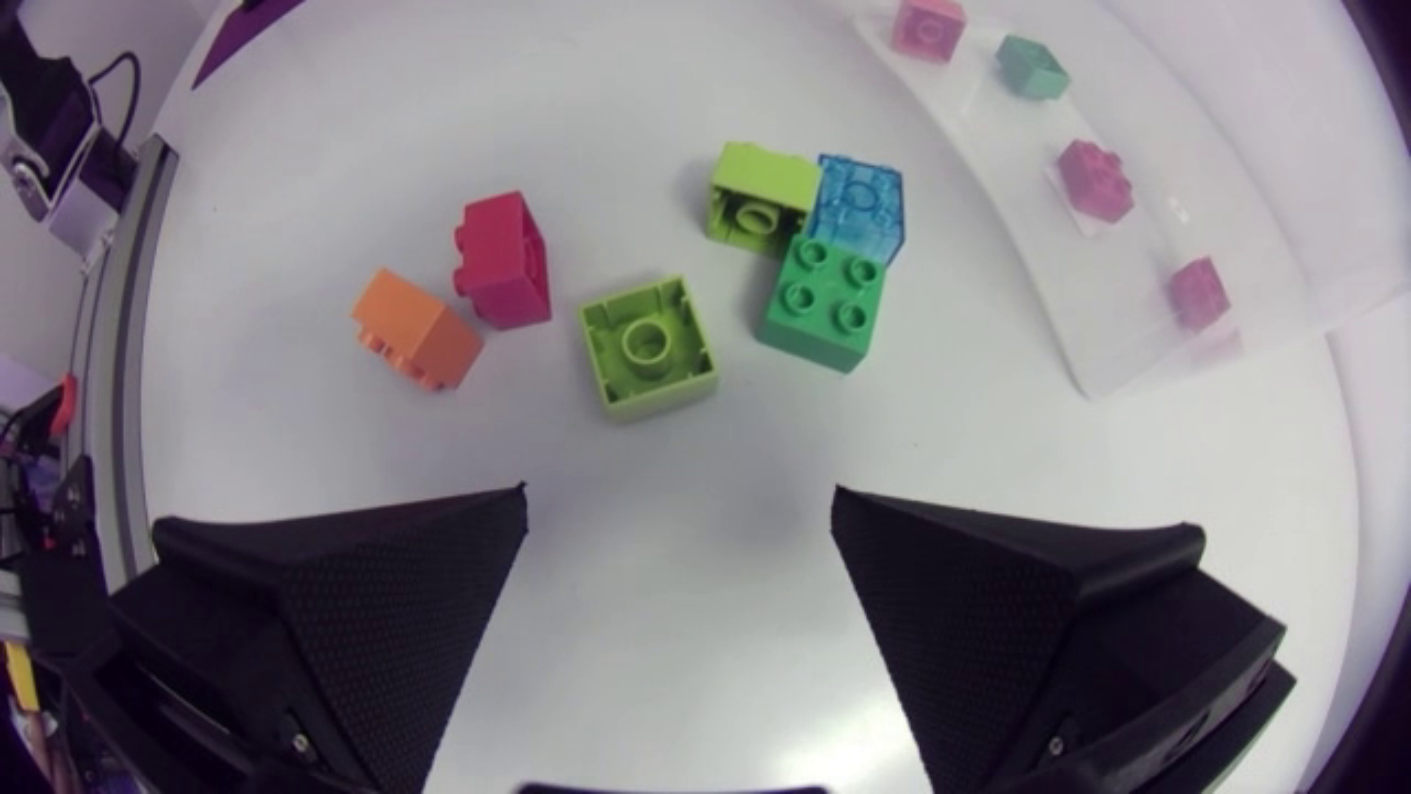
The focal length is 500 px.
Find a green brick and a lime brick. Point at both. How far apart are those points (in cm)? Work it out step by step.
Green brick: pixel (649, 351), depth ~ 14.4 cm
Lime brick: pixel (761, 184), depth ~ 14.1 cm
Offset across the image ~ 6.0 cm
Depth offset = 14.4 - 14.1 = 0.3 cm
Total distance = sqrt(offset across the image**2 + depth offset**2) = sqrt(6.0**2 + 0.3**2) = 6.0 cm
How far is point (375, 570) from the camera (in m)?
0.05
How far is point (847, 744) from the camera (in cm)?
11.8
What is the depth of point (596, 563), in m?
0.14
